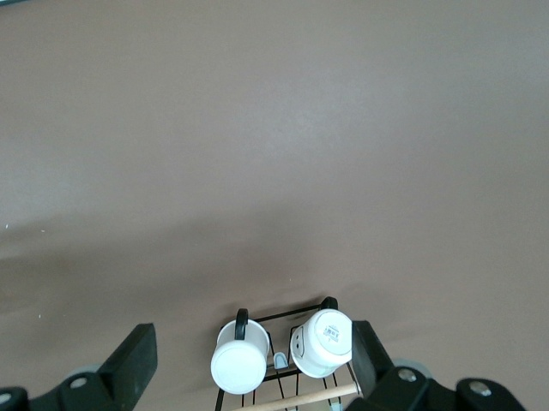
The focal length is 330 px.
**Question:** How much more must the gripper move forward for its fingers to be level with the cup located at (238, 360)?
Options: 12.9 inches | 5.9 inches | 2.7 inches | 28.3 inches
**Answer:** 12.9 inches

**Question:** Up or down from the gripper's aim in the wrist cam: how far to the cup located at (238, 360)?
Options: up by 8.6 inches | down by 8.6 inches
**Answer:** down by 8.6 inches

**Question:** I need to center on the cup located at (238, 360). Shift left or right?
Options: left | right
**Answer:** left

